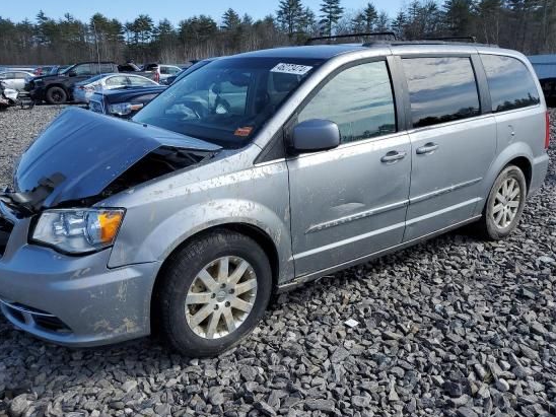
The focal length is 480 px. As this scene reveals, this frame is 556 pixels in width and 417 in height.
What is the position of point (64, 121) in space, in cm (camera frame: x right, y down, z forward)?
(-156, -64, 348)

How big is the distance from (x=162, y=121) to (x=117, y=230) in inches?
50.7

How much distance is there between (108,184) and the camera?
2528mm

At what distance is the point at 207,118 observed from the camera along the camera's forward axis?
3.32 m

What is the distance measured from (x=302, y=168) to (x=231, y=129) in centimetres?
53

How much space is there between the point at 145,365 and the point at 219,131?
4.94 feet

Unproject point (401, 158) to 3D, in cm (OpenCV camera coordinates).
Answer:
(89, -36, 348)

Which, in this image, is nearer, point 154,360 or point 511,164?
point 154,360

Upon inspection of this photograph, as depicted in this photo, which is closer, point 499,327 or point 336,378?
point 336,378

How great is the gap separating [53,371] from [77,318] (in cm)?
57

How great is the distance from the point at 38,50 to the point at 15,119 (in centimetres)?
6544

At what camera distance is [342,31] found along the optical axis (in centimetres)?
5123

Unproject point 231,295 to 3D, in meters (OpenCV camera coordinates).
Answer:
(-0.28, 0.52, 2.88)

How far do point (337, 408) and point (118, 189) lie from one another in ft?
5.34

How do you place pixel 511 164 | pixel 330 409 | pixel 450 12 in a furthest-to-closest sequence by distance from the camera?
pixel 450 12
pixel 511 164
pixel 330 409

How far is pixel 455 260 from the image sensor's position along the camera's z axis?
4296 millimetres

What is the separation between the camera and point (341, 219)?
325cm

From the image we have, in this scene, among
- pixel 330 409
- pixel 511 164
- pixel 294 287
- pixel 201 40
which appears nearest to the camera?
pixel 330 409

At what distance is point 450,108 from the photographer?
3.92 metres

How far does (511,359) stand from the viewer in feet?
9.50

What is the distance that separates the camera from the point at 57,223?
2510 mm

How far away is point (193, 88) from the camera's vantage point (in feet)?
12.2

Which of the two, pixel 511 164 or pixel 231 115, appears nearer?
pixel 231 115
